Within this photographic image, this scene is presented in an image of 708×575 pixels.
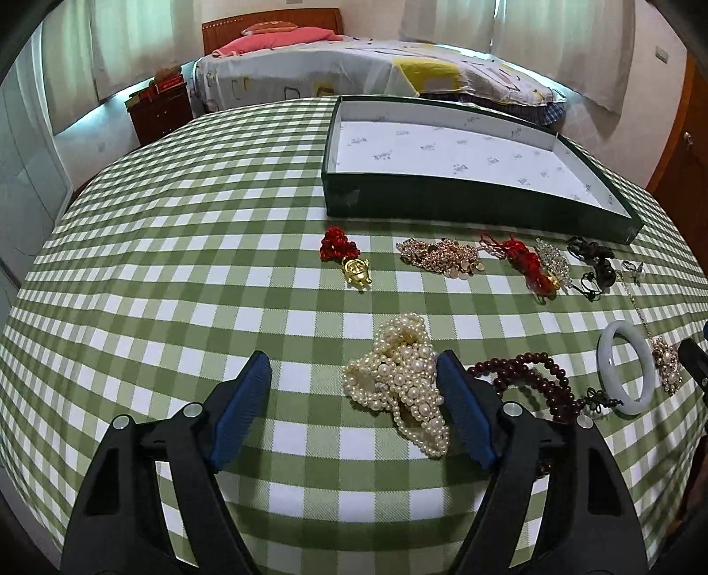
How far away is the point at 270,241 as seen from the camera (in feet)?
0.563

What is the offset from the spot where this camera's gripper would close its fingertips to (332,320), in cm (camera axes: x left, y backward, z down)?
(1.1, -0.7, -1.7)

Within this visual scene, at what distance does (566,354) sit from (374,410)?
11.8 centimetres

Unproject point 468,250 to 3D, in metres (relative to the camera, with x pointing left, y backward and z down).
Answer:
(-0.073, -0.163, -0.022)

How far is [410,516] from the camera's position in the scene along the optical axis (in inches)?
3.14

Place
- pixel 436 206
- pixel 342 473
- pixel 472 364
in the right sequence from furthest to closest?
pixel 436 206 → pixel 472 364 → pixel 342 473

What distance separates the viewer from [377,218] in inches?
7.27

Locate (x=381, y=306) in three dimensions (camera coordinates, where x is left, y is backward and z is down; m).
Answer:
(-0.014, -0.142, 0.011)

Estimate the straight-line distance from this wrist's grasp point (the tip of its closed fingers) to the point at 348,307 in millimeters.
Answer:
26

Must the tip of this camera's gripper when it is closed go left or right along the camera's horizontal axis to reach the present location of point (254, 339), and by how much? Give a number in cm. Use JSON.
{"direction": "left", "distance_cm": 5.0}

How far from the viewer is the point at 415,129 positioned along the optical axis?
0.951ft

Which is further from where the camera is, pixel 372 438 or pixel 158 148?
pixel 158 148

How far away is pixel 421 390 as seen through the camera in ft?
0.346

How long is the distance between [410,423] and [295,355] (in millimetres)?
62

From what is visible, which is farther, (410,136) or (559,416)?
(410,136)

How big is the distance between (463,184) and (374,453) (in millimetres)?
159

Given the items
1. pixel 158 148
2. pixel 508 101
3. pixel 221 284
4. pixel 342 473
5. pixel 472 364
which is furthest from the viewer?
pixel 508 101

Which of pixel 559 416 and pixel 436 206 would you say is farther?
pixel 436 206

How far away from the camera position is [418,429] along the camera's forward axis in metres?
0.102

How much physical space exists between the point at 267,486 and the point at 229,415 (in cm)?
4.6

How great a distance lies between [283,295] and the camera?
0.479ft

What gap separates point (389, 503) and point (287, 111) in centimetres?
44.9

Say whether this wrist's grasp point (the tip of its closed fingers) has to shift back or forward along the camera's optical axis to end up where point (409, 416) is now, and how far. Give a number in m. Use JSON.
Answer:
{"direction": "back", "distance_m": 0.025}

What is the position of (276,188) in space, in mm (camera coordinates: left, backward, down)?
(64, -210, -81)

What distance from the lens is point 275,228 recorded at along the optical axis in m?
0.179

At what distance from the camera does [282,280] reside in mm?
152
